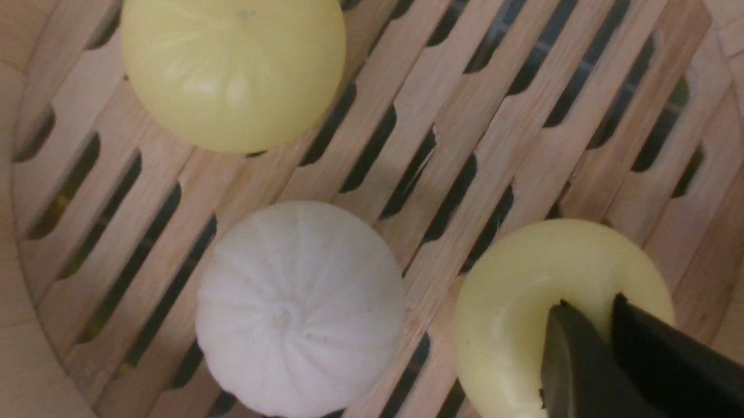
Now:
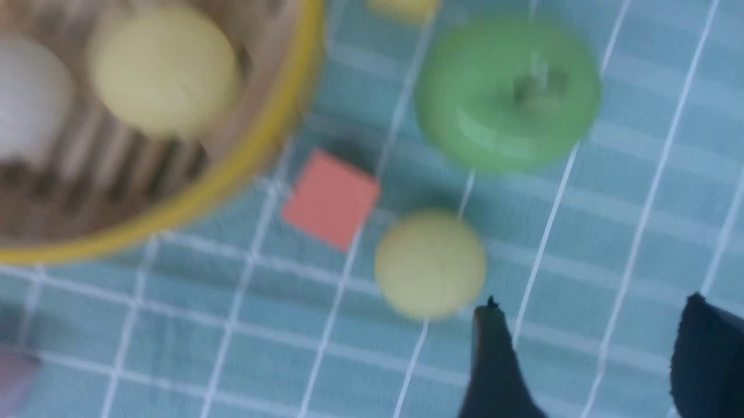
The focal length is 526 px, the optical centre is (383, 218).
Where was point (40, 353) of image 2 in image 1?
out of view
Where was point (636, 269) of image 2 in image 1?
out of view
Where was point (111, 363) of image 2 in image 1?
out of view
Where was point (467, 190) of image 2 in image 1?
out of view
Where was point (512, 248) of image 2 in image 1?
out of view
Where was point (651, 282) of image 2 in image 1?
out of view
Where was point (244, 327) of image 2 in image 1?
out of view
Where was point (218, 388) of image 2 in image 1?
out of view
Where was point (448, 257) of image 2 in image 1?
out of view
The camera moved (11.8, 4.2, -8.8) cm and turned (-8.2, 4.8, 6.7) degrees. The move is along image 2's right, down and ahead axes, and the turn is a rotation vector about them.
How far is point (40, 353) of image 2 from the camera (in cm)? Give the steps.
In image 1: out of view, so can't triangulate
Depth ~ 29.1 cm
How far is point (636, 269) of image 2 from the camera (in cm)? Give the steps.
In image 1: out of view, so can't triangulate
Depth ~ 29.8 cm
